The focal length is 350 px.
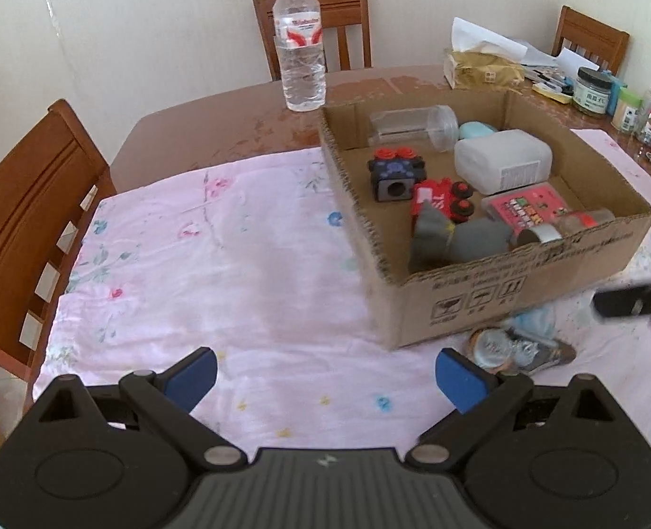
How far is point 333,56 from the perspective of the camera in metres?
1.099

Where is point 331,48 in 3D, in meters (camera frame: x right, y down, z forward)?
(0.021, -0.760, 1.074)

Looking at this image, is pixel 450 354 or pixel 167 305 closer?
pixel 450 354

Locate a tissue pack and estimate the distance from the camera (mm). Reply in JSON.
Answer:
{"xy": [482, 68], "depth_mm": 476}

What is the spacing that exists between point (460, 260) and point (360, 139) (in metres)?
0.211

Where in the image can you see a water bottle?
[300,45]

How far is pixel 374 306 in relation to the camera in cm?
23.7

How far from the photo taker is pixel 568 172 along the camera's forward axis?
298mm

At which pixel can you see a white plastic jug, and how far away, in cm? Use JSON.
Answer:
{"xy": [503, 158], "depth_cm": 27.9}

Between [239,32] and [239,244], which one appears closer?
[239,244]

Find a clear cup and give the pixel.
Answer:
(414, 128)

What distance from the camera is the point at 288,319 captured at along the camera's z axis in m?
0.255

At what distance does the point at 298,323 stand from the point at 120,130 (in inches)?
53.89

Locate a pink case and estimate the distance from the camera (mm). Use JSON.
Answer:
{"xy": [527, 208], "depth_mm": 274}

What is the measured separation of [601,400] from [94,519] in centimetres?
11.4

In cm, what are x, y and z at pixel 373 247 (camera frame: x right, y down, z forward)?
(2.6, -0.9, 19.4)

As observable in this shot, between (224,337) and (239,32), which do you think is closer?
(224,337)

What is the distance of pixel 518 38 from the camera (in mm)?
1136

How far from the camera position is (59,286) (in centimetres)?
30.6

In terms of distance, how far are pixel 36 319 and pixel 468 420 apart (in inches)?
18.90

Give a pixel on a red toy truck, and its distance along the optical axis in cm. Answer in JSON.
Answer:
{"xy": [442, 199], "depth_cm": 26.1}

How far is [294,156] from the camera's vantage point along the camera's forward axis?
0.399m

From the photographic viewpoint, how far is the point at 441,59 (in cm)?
120.3
